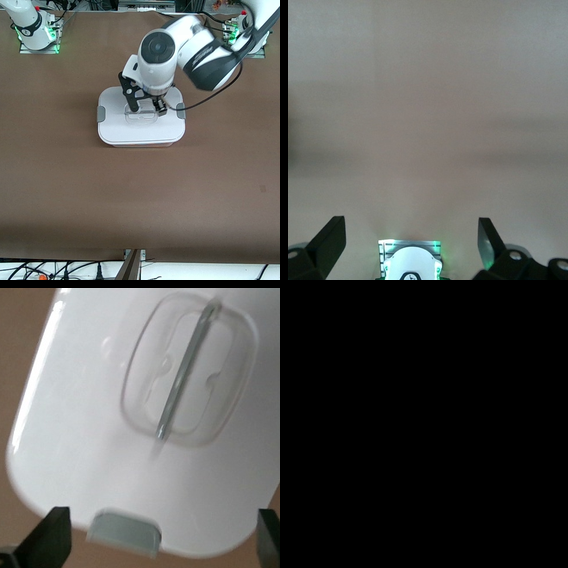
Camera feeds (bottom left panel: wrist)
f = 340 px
Question: Give the up/down error between the gripper's forward axis and the handle at column 185, row 370, measured in the wrist camera view. Report lengths in m. Positive means down.
Answer: -0.070

Question: What advance is still needed to bring the fingertips level with the handle at column 185, row 370? Report lengths in m.
Answer: 0.124

